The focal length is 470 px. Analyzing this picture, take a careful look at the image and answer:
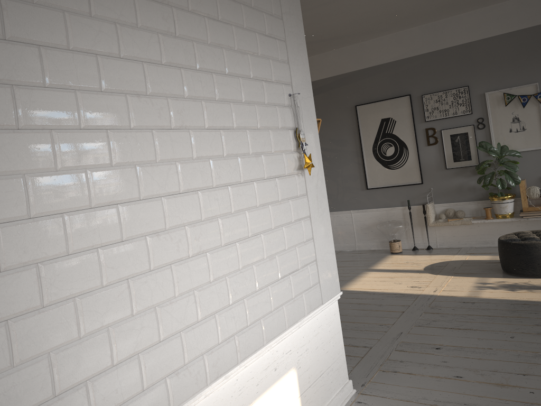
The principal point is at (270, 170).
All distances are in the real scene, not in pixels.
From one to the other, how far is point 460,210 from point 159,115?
5.29 m

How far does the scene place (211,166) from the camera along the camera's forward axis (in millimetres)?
1891

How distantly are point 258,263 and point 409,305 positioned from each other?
2547mm

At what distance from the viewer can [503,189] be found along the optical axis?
587 centimetres

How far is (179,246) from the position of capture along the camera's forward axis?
1.68 metres

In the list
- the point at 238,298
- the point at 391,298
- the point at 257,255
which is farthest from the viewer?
the point at 391,298

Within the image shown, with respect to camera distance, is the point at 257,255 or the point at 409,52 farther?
the point at 409,52

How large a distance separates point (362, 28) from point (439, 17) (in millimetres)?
999

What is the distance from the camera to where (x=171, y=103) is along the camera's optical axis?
174 centimetres

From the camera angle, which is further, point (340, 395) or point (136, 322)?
point (340, 395)

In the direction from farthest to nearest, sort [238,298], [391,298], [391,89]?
1. [391,89]
2. [391,298]
3. [238,298]

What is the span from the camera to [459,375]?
2.77m

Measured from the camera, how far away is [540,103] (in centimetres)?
556

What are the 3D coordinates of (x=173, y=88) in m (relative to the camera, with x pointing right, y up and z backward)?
(-0.36, 0.31, -1.75)

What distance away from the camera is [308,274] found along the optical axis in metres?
2.43

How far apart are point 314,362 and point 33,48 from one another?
196 centimetres

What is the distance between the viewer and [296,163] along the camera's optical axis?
2465 millimetres

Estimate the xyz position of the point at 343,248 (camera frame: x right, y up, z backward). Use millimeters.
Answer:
(1111, -1179, -7098)

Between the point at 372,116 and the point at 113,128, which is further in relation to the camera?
the point at 372,116

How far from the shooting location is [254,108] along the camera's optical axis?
2196 mm

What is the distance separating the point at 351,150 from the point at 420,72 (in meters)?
1.45

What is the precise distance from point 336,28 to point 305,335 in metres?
4.38

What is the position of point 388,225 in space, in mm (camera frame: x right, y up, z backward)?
(1579, -727, -6251)
